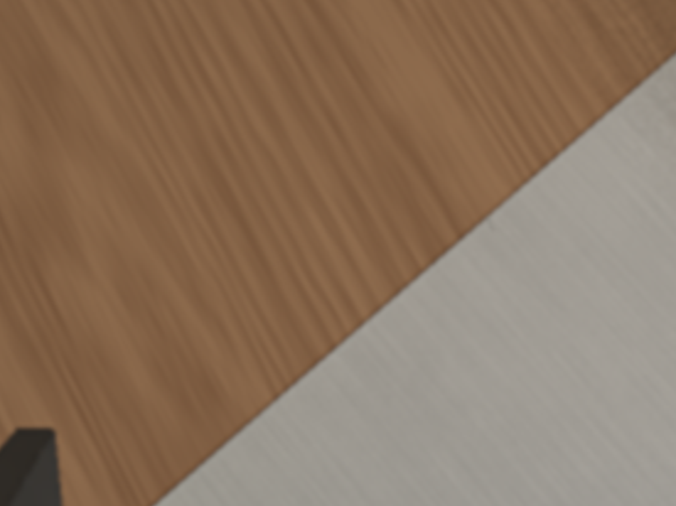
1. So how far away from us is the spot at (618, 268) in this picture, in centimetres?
24.6 cm.
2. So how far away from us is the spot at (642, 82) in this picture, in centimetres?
25.2 cm.
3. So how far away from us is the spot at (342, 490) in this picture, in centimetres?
25.0 cm.
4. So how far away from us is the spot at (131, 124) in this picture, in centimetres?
26.9 cm.
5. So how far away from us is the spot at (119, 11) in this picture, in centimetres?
27.3 cm.
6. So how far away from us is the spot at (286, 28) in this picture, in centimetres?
26.7 cm.
